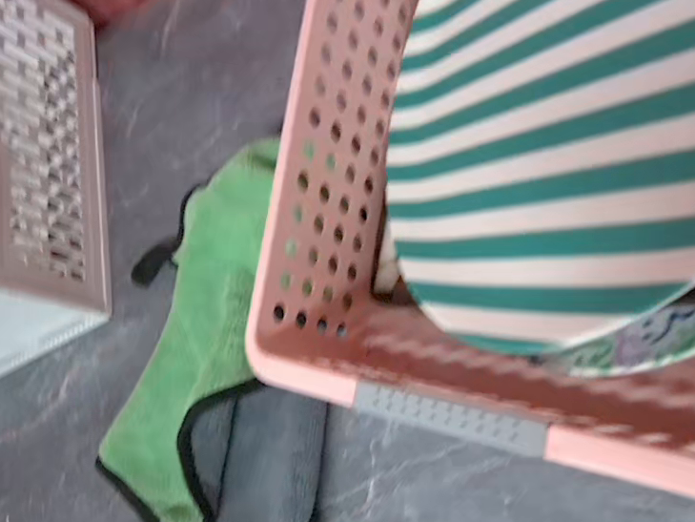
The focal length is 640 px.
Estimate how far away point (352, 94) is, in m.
0.33
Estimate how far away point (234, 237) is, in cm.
37.9
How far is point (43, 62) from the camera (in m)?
0.50
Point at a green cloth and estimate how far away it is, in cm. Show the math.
Position in the image: (214, 229)
Edge pixels: (145, 521), (262, 140)
Apparent size = sqrt((262 - 145)^2 + (521 - 140)^2) = 399 px
Physical size: about 23.0 cm
Depth = focal length * physical size / apparent size = 640 * 23.0 / 399 = 36.9 cm
